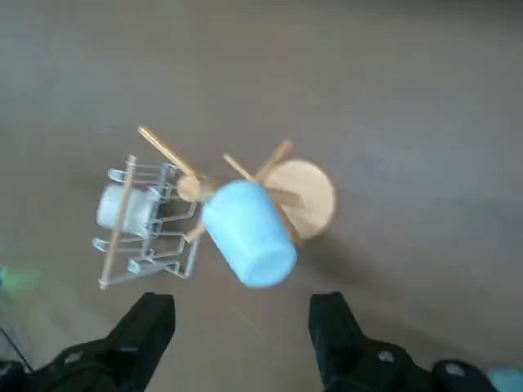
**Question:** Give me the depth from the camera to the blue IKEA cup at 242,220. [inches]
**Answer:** 11.3 inches

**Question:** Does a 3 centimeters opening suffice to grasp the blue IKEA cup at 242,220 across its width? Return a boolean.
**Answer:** false

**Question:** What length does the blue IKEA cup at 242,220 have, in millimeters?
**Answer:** 105 millimeters

